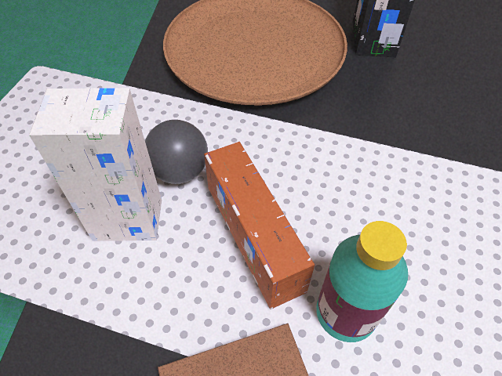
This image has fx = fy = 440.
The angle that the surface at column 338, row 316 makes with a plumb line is 0°.
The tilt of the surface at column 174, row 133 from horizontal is 10°.
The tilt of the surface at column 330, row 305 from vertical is 0°.
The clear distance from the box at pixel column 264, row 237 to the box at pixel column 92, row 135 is 5 cm.
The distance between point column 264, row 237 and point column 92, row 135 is 16 cm.
